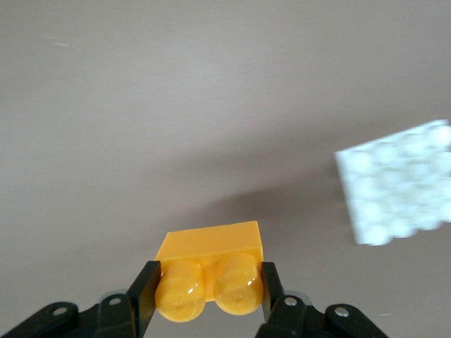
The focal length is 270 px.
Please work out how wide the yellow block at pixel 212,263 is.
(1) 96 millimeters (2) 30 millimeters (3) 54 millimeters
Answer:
3
